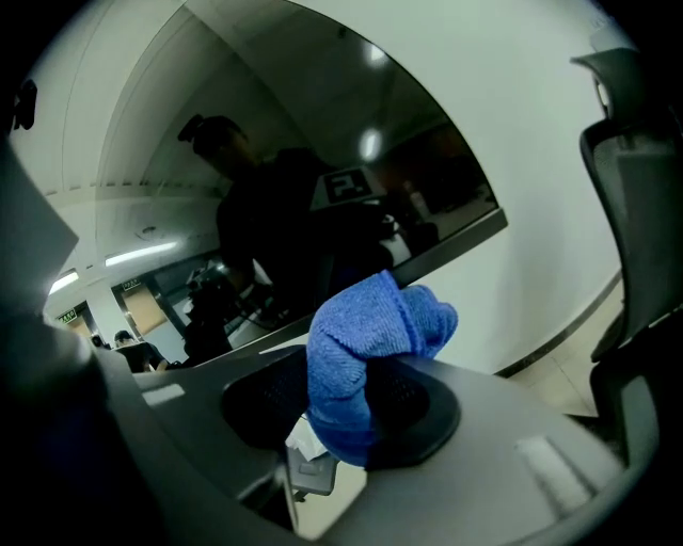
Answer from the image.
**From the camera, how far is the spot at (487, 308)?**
Roughly 44.6 cm

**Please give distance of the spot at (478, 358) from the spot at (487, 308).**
Roughly 23.1 cm

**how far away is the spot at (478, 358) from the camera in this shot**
Roughly 48.9 cm

